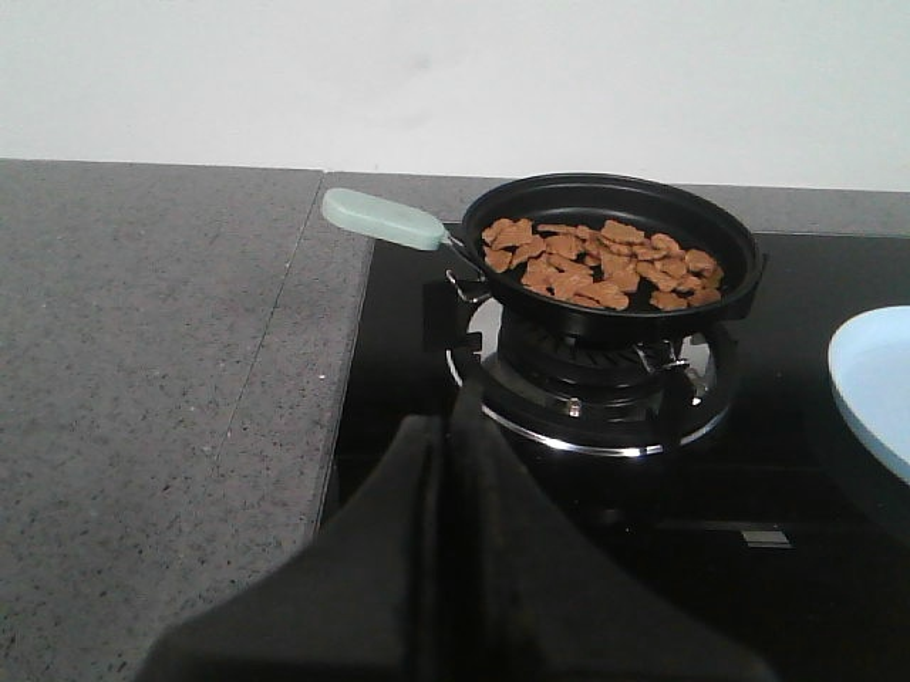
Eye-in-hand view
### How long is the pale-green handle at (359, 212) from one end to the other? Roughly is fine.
Roughly 6 cm

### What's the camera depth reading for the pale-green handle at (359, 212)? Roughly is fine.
Roughly 35 cm

